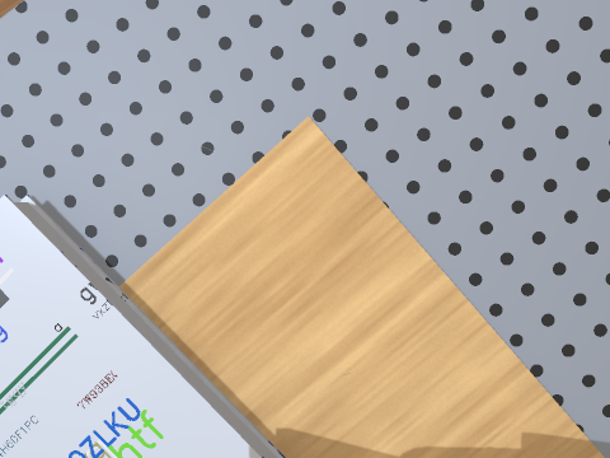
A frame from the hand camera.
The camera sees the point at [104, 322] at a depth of 0.149 meters.
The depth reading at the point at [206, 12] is 0.151 meters.
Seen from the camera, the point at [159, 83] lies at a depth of 0.154 meters.
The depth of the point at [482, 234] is 0.145 meters.
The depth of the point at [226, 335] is 0.156 meters.
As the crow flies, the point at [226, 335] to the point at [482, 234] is 0.091 meters.
